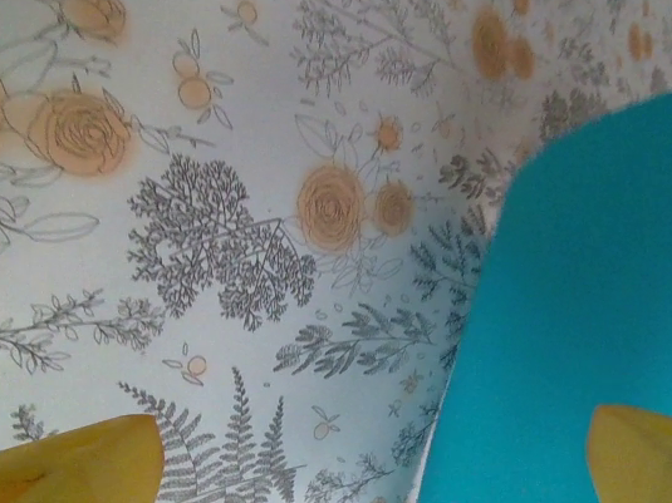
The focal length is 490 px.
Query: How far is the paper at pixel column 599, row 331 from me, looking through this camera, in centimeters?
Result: Around 16.8 centimeters.
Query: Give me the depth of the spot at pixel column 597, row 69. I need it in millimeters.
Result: Around 424 millimeters.
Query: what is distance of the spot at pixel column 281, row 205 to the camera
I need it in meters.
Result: Around 0.211 meters.
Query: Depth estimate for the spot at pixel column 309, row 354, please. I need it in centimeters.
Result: Around 22.3 centimeters.
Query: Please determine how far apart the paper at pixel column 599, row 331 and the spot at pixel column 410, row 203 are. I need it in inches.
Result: Around 4.8 inches.
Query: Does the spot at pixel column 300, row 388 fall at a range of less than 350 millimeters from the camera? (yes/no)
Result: Yes.
